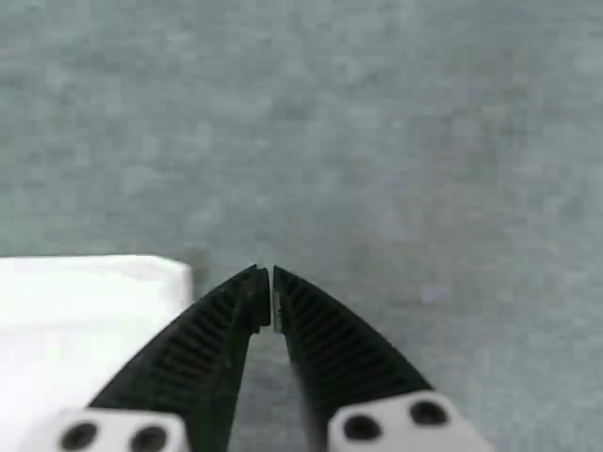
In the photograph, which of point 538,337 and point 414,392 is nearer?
point 414,392

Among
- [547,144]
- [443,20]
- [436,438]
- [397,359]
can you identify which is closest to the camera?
[436,438]

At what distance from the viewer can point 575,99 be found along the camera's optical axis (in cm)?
15.7

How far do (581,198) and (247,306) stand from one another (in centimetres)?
14.3

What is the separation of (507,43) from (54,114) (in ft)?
0.467

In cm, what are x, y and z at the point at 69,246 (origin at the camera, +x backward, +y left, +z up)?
(-12.4, 6.5, -0.7)

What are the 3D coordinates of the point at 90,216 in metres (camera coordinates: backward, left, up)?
(-0.124, 0.059, 0.001)

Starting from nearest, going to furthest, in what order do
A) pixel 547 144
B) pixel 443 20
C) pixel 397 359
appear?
pixel 397 359 < pixel 443 20 < pixel 547 144

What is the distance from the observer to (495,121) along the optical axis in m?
0.151

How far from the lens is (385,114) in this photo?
0.459 feet

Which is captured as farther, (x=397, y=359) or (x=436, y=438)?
(x=397, y=359)

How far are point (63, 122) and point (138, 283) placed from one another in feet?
0.166

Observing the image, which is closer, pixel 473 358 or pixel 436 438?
pixel 436 438

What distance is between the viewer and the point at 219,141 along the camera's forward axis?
0.128m

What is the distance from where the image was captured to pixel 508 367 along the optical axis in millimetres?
183

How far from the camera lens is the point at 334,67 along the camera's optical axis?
132 millimetres

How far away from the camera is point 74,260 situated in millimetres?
125

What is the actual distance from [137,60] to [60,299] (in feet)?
0.238

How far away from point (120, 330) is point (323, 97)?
9.6 centimetres

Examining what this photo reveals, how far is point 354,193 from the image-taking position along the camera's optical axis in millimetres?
144

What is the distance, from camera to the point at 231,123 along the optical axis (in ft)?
0.420

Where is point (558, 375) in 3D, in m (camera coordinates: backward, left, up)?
(-0.192, -0.117, -0.069)

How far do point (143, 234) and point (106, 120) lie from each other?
0.034 metres
